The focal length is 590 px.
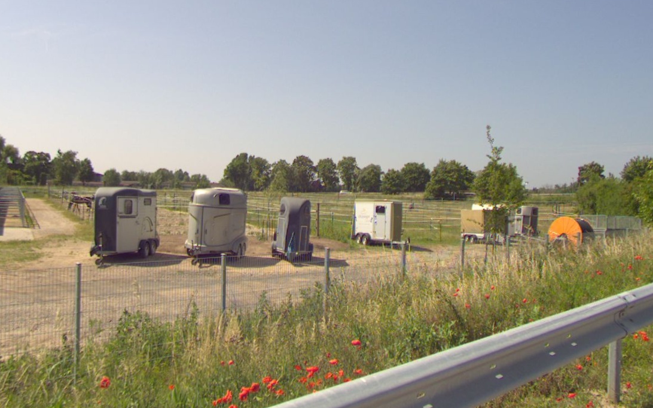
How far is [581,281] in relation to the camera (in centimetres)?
786

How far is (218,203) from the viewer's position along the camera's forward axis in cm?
2279

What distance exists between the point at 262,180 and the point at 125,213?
8342 millimetres

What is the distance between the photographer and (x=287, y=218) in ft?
80.8

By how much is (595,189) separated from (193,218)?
69891 mm

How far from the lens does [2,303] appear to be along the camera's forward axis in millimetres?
13602

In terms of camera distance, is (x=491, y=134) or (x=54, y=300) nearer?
(x=54, y=300)

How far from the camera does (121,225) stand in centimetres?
2156

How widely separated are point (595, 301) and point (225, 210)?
56.0 ft

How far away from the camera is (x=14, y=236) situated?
2820 centimetres

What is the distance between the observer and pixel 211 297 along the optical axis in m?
15.9

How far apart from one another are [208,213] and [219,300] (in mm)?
7515

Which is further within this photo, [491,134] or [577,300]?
[491,134]

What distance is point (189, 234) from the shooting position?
75.8 feet

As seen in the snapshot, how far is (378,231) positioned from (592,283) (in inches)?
1064

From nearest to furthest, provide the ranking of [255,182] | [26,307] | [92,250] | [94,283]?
[26,307], [94,283], [92,250], [255,182]

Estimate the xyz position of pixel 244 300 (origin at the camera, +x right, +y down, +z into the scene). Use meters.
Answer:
(-2.23, 2.47, 15.69)

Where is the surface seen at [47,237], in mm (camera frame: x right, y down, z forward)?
(-13949, 1650, 28148)

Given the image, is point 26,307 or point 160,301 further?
point 160,301

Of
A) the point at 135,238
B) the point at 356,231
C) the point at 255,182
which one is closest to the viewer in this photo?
the point at 135,238

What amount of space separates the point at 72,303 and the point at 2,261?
8.58m

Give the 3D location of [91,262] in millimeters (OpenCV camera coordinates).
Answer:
(-8794, 2107, 21242)

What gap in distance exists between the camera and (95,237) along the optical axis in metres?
21.1
